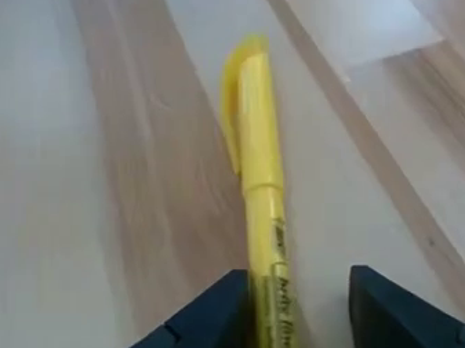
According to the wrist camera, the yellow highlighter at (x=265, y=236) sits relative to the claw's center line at 1.7 cm up.
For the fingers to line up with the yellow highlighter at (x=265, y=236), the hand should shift 0.9 cm left.
